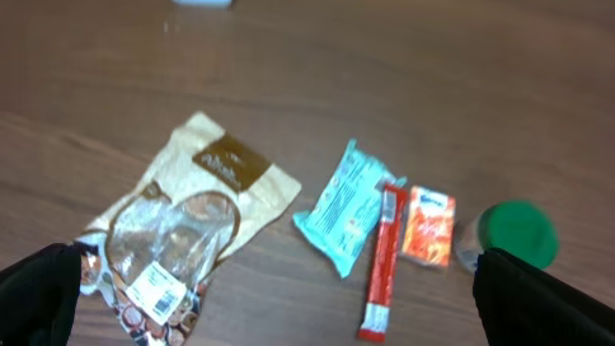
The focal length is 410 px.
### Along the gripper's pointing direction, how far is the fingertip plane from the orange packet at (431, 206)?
11.8 inches

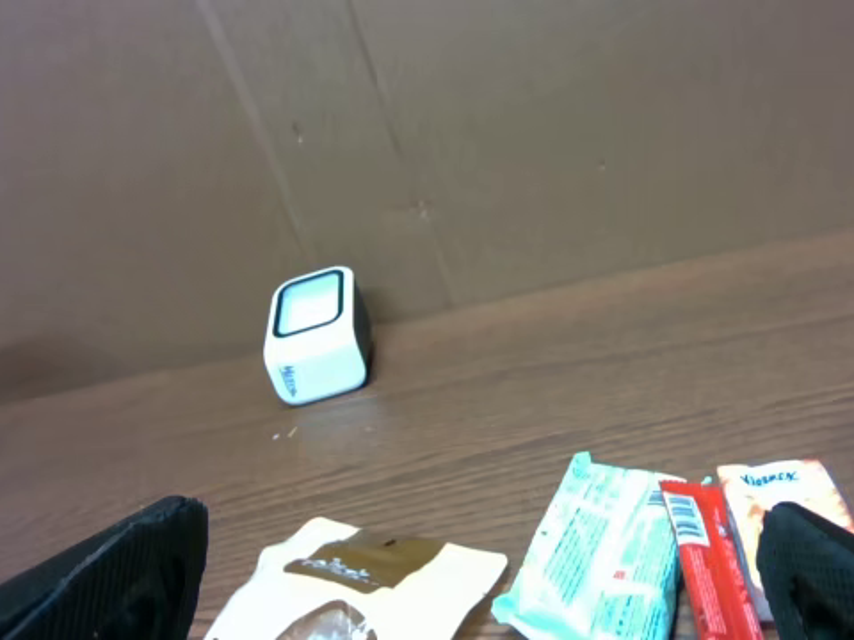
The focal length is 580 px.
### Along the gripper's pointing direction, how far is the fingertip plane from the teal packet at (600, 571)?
4.9 inches

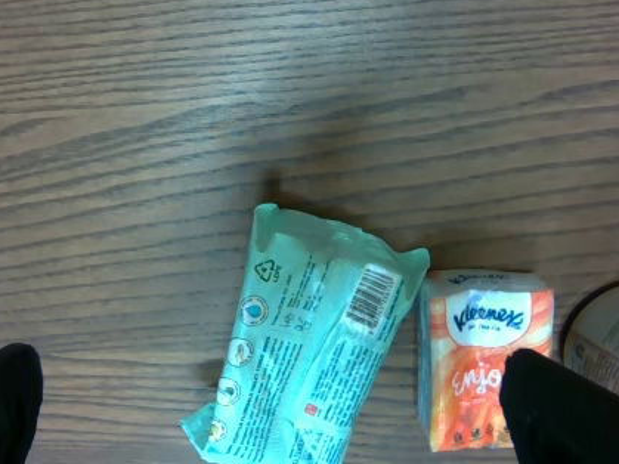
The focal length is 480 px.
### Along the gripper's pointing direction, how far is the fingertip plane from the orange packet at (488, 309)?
3.4 inches

